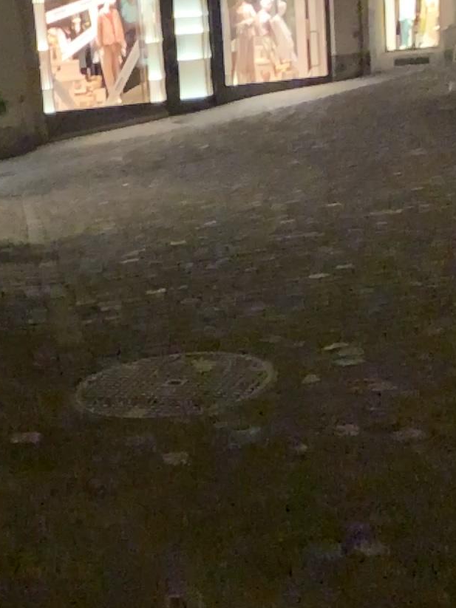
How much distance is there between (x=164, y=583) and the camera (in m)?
2.57

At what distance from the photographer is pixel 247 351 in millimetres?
4185

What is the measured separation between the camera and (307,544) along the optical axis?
2684 millimetres

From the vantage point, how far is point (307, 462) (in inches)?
124

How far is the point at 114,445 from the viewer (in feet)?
11.2

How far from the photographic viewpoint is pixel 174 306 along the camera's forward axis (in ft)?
16.0
